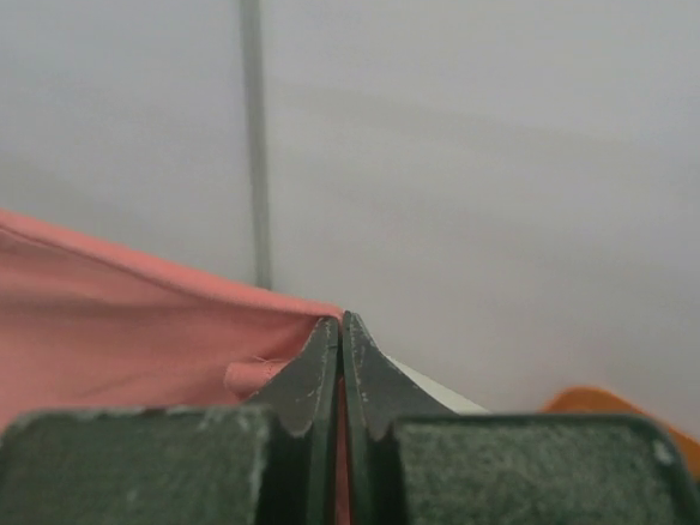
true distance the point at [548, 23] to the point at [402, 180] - 347 mm
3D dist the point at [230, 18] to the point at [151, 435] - 1080 mm
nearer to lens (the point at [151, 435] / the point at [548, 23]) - The point at [151, 435]
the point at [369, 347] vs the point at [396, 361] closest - The point at [369, 347]
